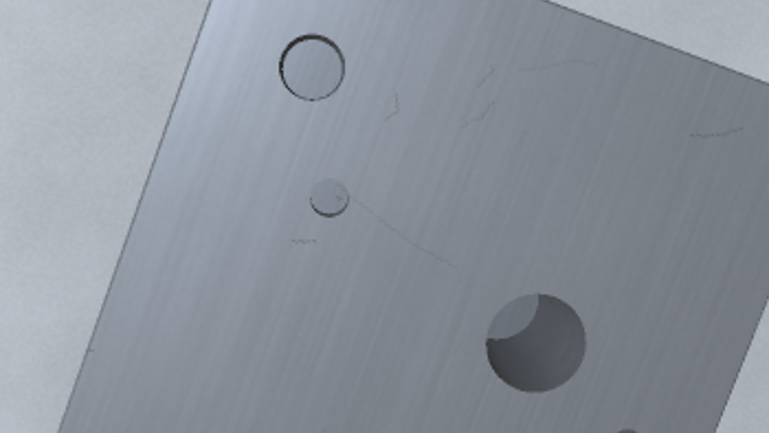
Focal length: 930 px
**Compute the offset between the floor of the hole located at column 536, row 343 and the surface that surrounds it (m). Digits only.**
0.03

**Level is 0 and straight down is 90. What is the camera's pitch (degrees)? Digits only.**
81

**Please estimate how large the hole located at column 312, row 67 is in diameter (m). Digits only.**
0.01

